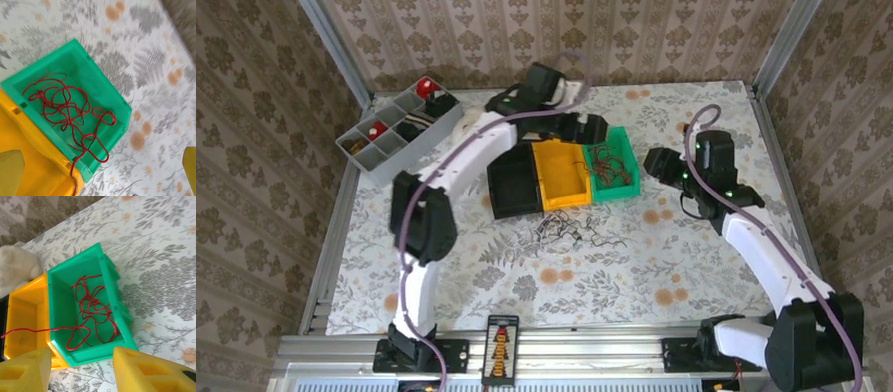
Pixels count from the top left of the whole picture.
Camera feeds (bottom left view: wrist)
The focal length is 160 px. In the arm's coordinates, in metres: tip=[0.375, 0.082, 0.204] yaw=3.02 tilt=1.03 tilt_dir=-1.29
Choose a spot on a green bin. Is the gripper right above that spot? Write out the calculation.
Green bin: pixel (62, 306)
Spot straight below the gripper: (152, 364)
Error right in the image ≈ -0.131 m
Error up in the image ≈ 0.109 m
Image right, in the arm's axes = (cos(yaw), sin(yaw)) = (cos(3.02), sin(3.02)) = (-0.993, 0.121)
Image up, in the arm's axes = (-sin(yaw), cos(yaw)) = (-0.121, -0.993)
Move = error right × image right + error up × image up = -0.131 × (-0.993, 0.121) + 0.109 × (-0.121, -0.993) = (0.117, -0.124) m
New position = tip + move = (0.375, 0.082) + (0.117, -0.124) = (0.492, -0.042) m
Length of the move = √(0.117² + (-0.124)²) = 0.170 m
Lined up (within 0.02 m)? 0.170 ≥ 0.02, so no
